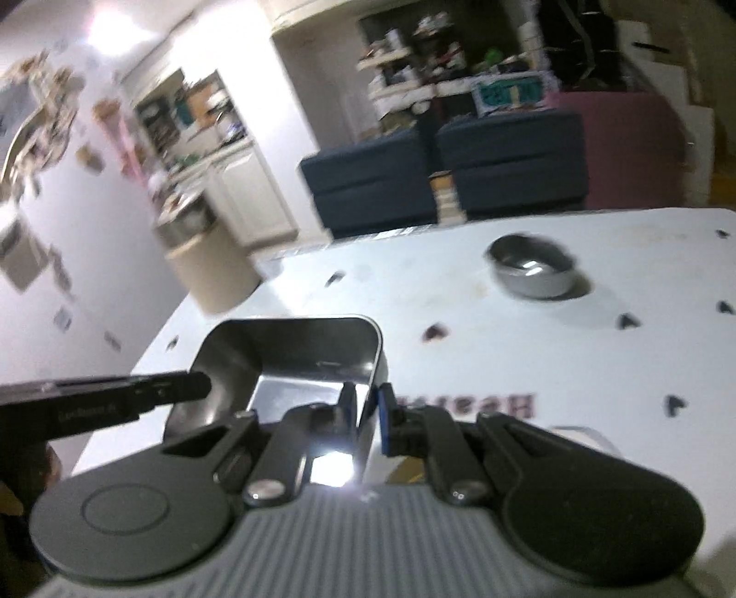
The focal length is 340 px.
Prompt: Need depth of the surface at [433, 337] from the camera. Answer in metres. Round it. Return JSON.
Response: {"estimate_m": 0.38}

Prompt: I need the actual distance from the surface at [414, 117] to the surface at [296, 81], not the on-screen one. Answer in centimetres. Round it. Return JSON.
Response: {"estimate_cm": 75}

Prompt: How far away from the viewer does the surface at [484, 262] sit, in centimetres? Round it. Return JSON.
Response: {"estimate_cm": 45}

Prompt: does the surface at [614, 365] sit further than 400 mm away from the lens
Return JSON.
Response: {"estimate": false}

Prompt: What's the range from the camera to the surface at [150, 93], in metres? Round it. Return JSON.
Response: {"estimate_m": 1.78}

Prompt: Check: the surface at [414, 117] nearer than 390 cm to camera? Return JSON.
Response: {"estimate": true}

